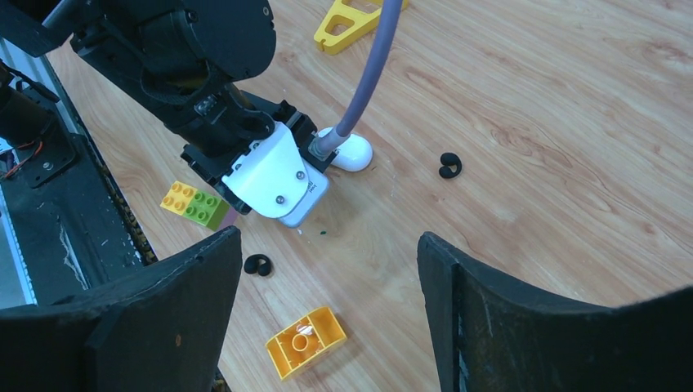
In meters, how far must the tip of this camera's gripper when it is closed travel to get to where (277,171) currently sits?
0.107

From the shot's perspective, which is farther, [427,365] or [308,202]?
[427,365]

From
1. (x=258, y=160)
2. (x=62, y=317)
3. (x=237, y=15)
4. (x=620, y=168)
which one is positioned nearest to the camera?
(x=62, y=317)

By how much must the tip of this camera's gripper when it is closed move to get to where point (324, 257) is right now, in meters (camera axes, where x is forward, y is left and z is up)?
(0.196, 0.012, -0.045)

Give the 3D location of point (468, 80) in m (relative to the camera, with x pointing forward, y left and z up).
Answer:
(0.401, -0.144, 0.130)

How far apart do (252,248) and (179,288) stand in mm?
278

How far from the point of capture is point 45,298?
0.382 m

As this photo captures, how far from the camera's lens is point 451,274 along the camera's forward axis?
0.100m

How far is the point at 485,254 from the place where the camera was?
1.043ft

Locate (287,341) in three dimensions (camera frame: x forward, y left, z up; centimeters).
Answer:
(28.4, 4.5, -12.0)

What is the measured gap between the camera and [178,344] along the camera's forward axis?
9.1cm

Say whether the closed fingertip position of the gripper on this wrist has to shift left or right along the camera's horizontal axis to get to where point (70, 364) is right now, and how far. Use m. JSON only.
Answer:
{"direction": "left", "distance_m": 0.038}

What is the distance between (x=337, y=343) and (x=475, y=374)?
8.36 inches

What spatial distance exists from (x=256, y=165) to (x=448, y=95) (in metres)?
0.254

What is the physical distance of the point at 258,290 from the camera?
13.54 inches

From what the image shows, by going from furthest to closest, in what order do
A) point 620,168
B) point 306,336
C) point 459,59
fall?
point 459,59
point 620,168
point 306,336

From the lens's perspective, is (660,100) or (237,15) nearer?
(237,15)

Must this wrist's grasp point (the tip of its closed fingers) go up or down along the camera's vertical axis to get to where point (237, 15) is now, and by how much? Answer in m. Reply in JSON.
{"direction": "up", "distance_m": 0.107}

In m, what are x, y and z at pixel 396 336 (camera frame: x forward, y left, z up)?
(0.304, -0.047, -0.123)

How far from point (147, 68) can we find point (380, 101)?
268 mm

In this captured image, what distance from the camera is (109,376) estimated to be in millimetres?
65

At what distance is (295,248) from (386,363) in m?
0.136

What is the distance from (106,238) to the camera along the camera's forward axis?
0.404 m

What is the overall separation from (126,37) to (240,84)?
0.962ft

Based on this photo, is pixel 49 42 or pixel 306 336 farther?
pixel 306 336

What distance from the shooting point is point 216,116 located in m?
0.241

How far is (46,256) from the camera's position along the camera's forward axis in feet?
1.329
